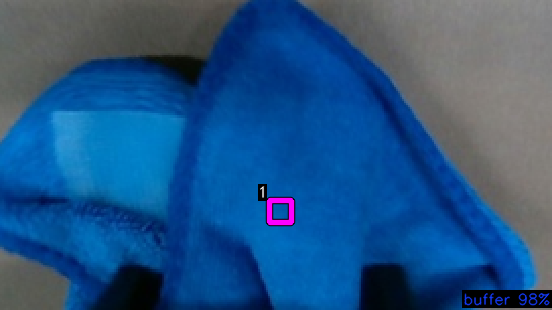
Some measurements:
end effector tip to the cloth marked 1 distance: 4.7 centimeters
